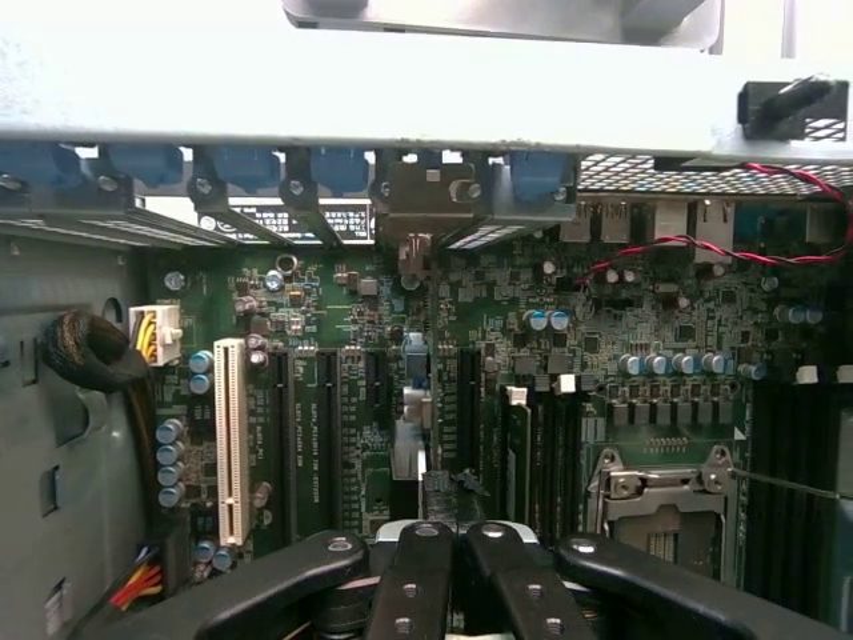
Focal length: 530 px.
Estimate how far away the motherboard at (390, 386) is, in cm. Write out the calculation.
Real size ≈ 27.2 cm
Edge pixels: (158, 381), (750, 395)
Size in the image = √((750 - 158)² + (395 - 381)²) = 592 px
Distance from the camera = focal length · real size / size in the image = 530 · 27.2 / 592 = 24.4 cm
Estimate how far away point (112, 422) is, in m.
0.20
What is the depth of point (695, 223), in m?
0.21
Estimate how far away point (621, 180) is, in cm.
18.3
